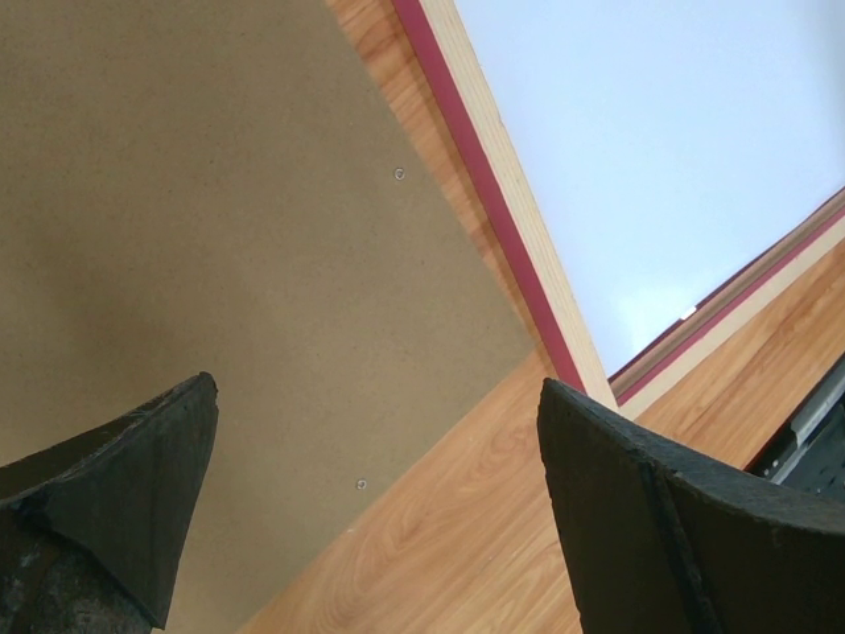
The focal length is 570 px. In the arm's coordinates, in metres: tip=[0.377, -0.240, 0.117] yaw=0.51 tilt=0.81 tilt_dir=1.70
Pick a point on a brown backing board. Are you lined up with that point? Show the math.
Brown backing board: pixel (115, 217)
Where the gripper would land if lowered vertically: (287, 327)
Offset right in the picture: about -0.065 m
Offset up in the picture: about 0.044 m
Picture right, in the arm's axes = (cos(yaw), sin(yaw)) = (cos(0.51), sin(0.51)) = (0.873, 0.488)
Picture up, in the arm's axes = (-sin(yaw), cos(yaw)) = (-0.488, 0.873)
Move = offset right * picture right + offset up * picture up = -0.065 * (0.873, 0.488) + 0.044 * (-0.488, 0.873) = (-0.078, 0.007) m
New position = tip + move = (0.377, -0.240) + (-0.078, 0.007) = (0.299, -0.233) m
Length of the move = sqrt((-0.078)^2 + 0.007^2) = 0.078 m
Lined up (within 0.02 m)? 0.078 >= 0.02, so no
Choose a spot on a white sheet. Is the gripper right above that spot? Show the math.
White sheet: pixel (697, 112)
Where the gripper would land if lowered vertically: (287, 327)
Offset right in the picture: about 0.228 m
Offset up in the picture: about 0.109 m
Picture right, in the arm's axes = (cos(yaw), sin(yaw)) = (cos(0.51), sin(0.51)) = (0.873, 0.488)
Picture up, in the arm's axes = (-sin(yaw), cos(yaw)) = (-0.488, 0.873)
Move = offset right * picture right + offset up * picture up = 0.228 * (0.873, 0.488) + 0.109 * (-0.488, 0.873) = (0.146, 0.206) m
New position = tip + move = (0.377, -0.240) + (0.146, 0.206) = (0.523, -0.034) m
Length of the move = sqrt(0.146^2 + 0.206^2) = 0.252 m
Lined up (within 0.02 m)? 0.252 >= 0.02, so no
